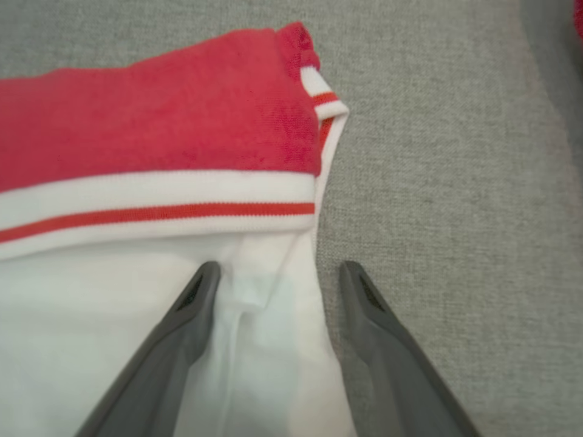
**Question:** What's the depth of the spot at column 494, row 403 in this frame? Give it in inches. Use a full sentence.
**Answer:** The camera is separated from the spot at column 494, row 403 by 3.6in.

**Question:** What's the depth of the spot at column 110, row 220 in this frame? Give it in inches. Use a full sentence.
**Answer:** The camera is separated from the spot at column 110, row 220 by 3.3in.

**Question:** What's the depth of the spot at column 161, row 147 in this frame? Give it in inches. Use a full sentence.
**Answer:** The camera is separated from the spot at column 161, row 147 by 3.5in.

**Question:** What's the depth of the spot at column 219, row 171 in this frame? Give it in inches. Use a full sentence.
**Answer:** The camera is separated from the spot at column 219, row 171 by 3.5in.

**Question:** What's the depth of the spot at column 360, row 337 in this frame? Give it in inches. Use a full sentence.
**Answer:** The camera is separated from the spot at column 360, row 337 by 3.2in.

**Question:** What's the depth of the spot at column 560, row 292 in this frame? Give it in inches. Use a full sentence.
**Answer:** The camera is separated from the spot at column 560, row 292 by 4.0in.

